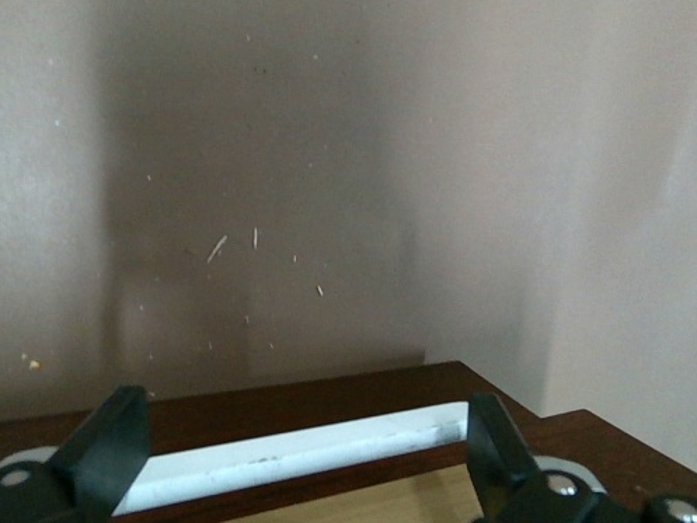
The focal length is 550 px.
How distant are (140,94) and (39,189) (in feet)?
0.213

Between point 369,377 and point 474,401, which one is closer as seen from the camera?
point 474,401

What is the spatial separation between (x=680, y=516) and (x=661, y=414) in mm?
428

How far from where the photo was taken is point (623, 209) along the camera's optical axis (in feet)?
1.294

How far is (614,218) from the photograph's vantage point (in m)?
0.394

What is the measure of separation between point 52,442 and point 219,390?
0.288 ft

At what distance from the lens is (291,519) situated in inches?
6.42

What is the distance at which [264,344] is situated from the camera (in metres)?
0.310

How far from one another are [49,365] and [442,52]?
26.9 cm

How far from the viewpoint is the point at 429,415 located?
0.168 meters

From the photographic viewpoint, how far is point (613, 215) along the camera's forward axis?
1.287 ft

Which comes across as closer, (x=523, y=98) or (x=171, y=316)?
(x=171, y=316)

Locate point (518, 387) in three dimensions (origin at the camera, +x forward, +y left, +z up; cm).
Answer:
(39.7, -12.1, -9.0)

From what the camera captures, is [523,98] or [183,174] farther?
[523,98]

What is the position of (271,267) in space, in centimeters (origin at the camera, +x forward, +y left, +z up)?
(30.1, 4.3, -0.3)

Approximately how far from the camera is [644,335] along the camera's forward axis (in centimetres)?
43.6

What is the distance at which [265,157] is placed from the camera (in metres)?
0.284
